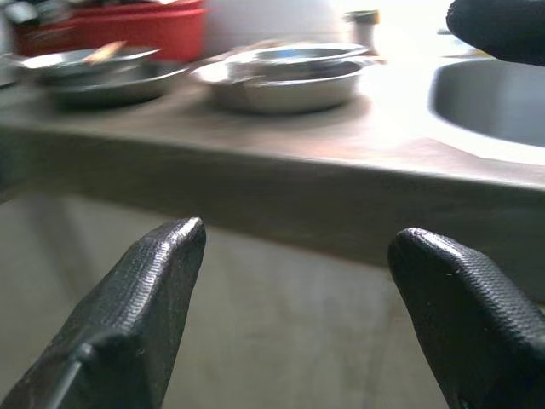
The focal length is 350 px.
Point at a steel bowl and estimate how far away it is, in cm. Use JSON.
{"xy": [326, 84], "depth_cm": 30.7}
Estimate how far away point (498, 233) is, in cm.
20.4
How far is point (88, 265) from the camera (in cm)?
48.1
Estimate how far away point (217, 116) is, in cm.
33.7
